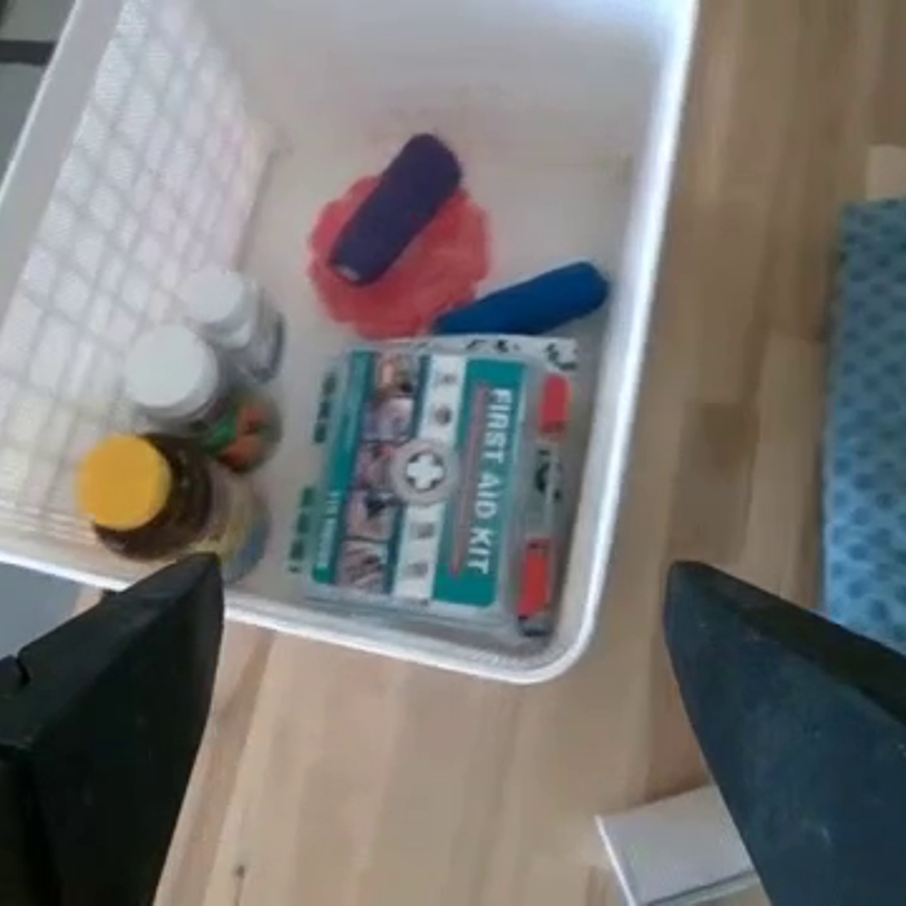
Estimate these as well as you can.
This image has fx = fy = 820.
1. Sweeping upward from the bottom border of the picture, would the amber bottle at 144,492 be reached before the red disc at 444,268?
yes
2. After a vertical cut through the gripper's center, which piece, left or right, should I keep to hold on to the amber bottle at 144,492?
left
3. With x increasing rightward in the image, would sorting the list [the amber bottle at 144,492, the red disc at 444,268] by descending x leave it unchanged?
no
